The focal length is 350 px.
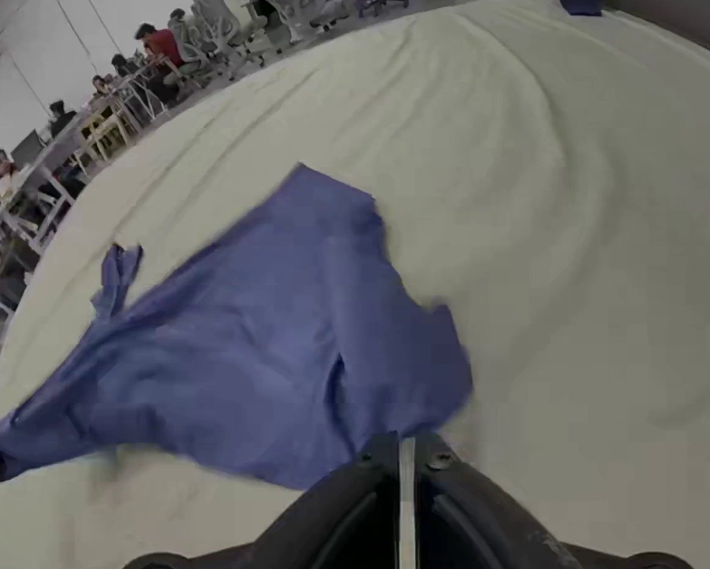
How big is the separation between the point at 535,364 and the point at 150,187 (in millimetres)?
827

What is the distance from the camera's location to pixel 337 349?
262 mm

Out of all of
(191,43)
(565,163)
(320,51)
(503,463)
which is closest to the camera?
(503,463)

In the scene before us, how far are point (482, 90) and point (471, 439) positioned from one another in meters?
0.466

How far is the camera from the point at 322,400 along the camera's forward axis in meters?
0.243

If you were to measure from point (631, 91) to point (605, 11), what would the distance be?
54.5 centimetres

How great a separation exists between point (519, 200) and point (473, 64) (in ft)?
1.223

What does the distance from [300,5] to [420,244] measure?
284.6 cm

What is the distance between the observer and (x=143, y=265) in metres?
0.500

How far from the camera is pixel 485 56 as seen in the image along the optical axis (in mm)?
511

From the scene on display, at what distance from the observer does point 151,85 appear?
374.9 centimetres

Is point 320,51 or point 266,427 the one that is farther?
point 320,51

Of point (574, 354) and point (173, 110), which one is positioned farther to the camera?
point (173, 110)

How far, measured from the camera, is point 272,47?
12.064 feet

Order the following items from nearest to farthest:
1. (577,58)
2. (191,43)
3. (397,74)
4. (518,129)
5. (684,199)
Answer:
(684,199), (518,129), (577,58), (397,74), (191,43)

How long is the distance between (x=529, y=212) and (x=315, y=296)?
0.208 metres

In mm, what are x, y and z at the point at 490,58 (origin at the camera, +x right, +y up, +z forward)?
(223, 402, 499)

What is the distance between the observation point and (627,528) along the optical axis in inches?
4.89

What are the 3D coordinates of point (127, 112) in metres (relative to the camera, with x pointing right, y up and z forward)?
(-3.349, 2.391, 3.984)

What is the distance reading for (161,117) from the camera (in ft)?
13.287

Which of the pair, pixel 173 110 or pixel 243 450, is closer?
pixel 243 450

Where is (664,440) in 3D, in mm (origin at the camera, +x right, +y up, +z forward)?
(186, -98, 140)

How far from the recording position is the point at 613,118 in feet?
1.017
